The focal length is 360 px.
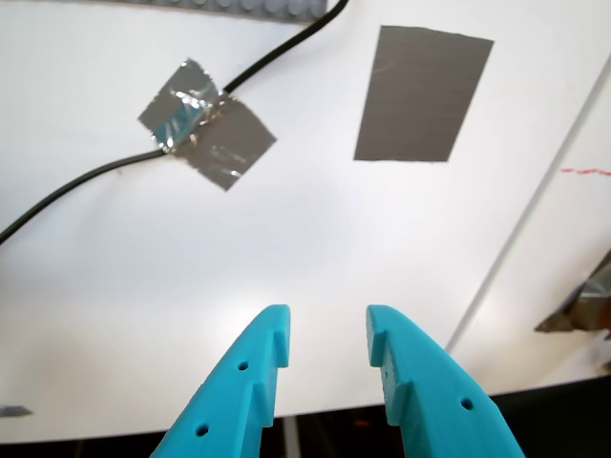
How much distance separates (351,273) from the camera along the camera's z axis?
0.204m

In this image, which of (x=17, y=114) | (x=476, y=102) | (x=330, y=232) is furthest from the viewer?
(x=330, y=232)

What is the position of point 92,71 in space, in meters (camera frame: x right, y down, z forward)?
(-0.070, -0.063, 0.126)

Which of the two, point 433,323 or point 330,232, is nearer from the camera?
point 330,232

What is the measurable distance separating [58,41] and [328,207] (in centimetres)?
12.0

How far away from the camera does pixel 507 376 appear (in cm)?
29.8

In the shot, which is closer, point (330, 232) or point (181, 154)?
point (181, 154)

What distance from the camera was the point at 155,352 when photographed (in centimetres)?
21.9

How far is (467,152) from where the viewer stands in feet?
0.551

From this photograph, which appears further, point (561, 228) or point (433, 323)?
point (433, 323)

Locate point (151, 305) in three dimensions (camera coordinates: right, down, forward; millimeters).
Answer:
(-77, 30, 195)

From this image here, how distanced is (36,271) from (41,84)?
0.088 metres

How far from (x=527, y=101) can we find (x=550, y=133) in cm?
2.3

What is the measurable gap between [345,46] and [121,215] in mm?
116

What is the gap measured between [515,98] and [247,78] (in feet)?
0.374

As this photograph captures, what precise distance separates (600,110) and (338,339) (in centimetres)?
18.2

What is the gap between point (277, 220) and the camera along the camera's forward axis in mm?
174

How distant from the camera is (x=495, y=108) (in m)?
0.157

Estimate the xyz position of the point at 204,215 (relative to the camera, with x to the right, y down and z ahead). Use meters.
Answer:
(-0.042, -0.017, 0.166)

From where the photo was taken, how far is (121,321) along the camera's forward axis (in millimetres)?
199

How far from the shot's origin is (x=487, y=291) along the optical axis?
23.1 cm

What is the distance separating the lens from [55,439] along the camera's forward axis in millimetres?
264

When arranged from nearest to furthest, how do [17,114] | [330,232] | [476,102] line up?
1. [17,114]
2. [476,102]
3. [330,232]
